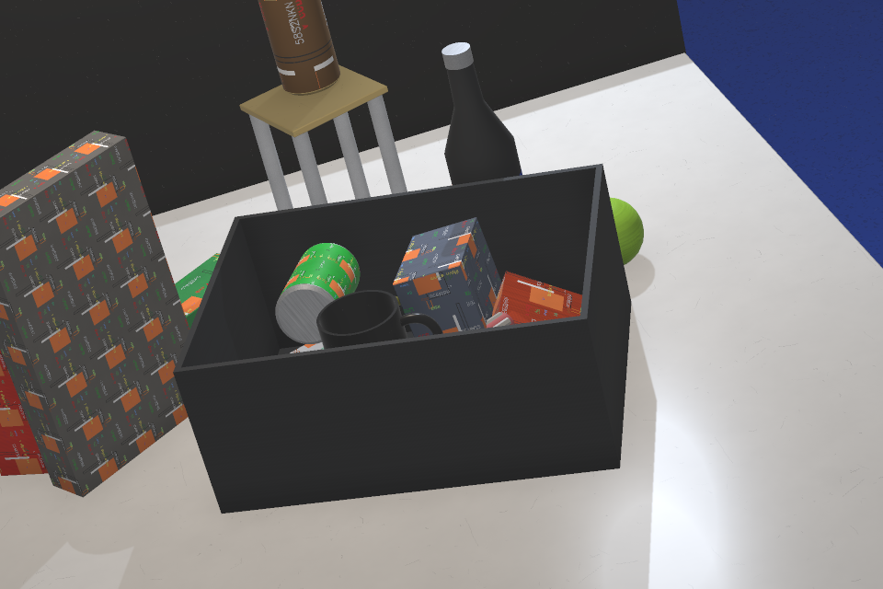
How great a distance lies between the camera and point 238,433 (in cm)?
201.9

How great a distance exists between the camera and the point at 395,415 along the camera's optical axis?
1987 millimetres

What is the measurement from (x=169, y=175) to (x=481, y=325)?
30.70 inches

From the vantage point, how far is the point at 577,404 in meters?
1.957

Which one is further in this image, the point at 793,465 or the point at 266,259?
the point at 266,259

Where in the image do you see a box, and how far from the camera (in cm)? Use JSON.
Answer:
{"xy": [88, 312], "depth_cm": 211.4}

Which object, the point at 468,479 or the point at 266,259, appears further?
the point at 266,259

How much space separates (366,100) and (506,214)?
0.212 metres

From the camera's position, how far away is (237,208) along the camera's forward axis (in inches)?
104.26

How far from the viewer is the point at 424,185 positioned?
2.587 metres

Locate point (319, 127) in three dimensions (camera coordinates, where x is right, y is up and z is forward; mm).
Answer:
(-158, 217, 2720)

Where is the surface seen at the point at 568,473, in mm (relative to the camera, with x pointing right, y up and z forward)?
(122, -171, 2000)

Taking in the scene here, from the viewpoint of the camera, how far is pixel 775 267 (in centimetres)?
223.8

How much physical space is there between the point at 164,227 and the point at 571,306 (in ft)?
2.258

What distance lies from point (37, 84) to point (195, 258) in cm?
30.2

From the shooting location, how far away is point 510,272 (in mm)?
2189

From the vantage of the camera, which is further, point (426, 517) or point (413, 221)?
point (413, 221)

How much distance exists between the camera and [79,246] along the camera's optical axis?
2.089 metres
